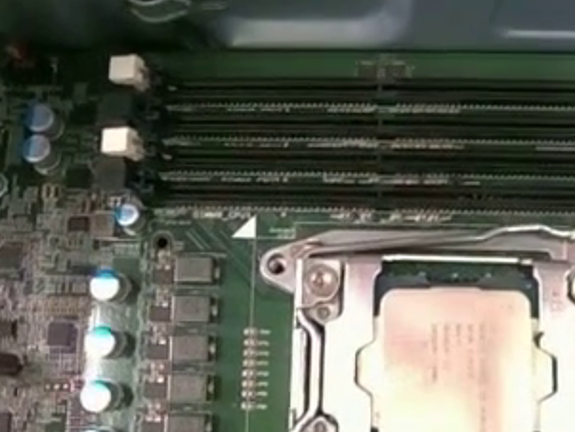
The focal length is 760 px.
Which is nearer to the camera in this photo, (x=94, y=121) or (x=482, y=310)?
(x=482, y=310)

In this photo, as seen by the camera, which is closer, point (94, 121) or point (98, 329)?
point (98, 329)

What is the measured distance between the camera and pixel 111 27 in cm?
21.6

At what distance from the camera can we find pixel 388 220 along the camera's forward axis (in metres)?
0.207

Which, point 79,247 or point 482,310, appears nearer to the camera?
point 482,310

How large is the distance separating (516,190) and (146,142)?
9.9 centimetres

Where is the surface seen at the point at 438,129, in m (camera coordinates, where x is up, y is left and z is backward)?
(0.024, -0.041, -0.207)

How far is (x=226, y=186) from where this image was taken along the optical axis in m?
0.208

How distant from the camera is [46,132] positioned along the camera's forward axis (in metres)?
0.215

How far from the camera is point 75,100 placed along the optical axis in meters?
0.223

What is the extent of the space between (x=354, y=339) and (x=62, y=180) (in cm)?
9.4

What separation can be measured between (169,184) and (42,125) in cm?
3.9

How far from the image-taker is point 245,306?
20.4 centimetres

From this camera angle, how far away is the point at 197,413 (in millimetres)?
192

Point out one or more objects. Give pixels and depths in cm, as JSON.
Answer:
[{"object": "cpu", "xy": [455, 371], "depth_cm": 18.7}]

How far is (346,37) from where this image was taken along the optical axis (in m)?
0.219

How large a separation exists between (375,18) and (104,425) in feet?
0.433

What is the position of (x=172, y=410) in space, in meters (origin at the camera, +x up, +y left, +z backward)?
(-0.050, 0.030, -0.195)
